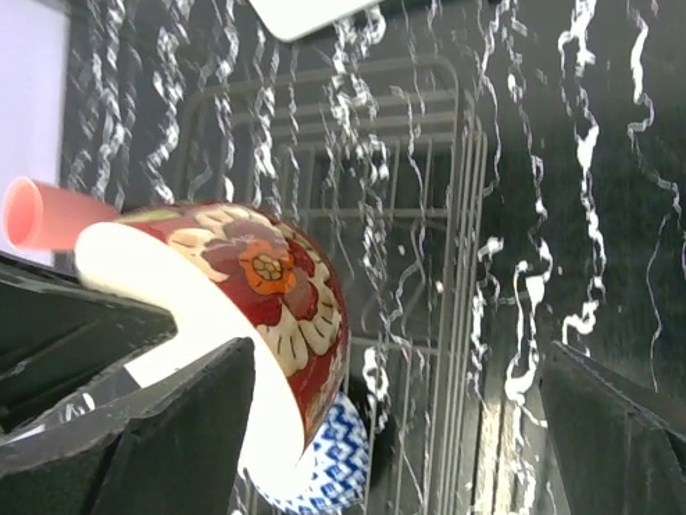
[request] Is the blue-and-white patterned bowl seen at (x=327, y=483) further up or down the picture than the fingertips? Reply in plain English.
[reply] In the picture, the blue-and-white patterned bowl seen at (x=327, y=483) appears further down.
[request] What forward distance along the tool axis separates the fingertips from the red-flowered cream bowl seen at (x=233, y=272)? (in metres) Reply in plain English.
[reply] The fingertips would draw level with the red-flowered cream bowl seen at (x=233, y=272) after a forward move of 0.032 metres.
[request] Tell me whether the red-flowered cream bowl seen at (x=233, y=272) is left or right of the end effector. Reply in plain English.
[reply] From the hand's current position, the red-flowered cream bowl seen at (x=233, y=272) is to the left.
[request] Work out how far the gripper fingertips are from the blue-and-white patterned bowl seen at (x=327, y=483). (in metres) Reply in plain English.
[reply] The blue-and-white patterned bowl seen at (x=327, y=483) sits 0.312 metres from the gripper's fingertips.
